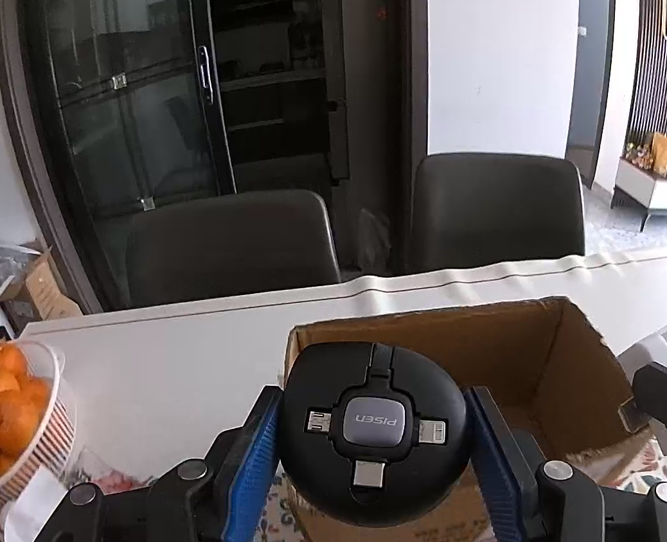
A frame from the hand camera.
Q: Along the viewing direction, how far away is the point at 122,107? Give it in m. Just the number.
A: 1.25
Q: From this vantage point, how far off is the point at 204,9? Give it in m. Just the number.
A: 1.08
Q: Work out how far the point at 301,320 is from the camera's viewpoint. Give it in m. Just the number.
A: 0.54
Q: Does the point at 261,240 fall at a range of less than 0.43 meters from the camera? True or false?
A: False.
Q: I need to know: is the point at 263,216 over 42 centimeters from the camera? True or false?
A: True.
